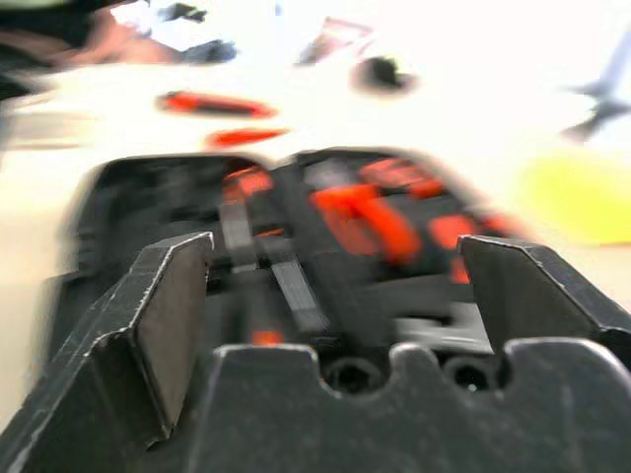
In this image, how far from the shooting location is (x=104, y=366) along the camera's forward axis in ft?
0.184

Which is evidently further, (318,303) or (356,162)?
(356,162)

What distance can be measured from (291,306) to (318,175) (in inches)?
5.65

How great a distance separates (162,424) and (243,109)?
47.3 centimetres

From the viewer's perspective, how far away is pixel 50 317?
7.03 inches

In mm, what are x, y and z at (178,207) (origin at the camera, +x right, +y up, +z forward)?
(-94, 17, 275)

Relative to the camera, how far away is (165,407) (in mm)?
65

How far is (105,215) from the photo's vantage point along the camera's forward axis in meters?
0.252

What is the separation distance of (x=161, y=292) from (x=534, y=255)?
69 millimetres

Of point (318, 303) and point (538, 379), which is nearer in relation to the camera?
point (538, 379)

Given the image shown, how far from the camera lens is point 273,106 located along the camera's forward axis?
1.711 ft

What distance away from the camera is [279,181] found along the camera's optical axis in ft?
0.998

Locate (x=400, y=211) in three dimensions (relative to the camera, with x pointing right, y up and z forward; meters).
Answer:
(0.065, 0.015, 0.290)

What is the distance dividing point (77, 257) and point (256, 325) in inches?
4.29

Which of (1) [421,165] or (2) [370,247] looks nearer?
(2) [370,247]

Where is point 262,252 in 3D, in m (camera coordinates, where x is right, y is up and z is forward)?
(-0.031, -0.013, 0.241)

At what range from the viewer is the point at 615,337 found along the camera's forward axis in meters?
0.057

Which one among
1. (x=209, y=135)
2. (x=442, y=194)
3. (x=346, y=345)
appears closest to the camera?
(x=346, y=345)

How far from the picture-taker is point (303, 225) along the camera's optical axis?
0.262 m

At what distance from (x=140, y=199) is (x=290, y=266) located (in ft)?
0.432

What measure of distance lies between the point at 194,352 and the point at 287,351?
0.037 m

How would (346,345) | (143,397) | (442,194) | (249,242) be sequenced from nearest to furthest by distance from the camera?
(143,397)
(346,345)
(249,242)
(442,194)

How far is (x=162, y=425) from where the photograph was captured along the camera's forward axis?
6.5 cm
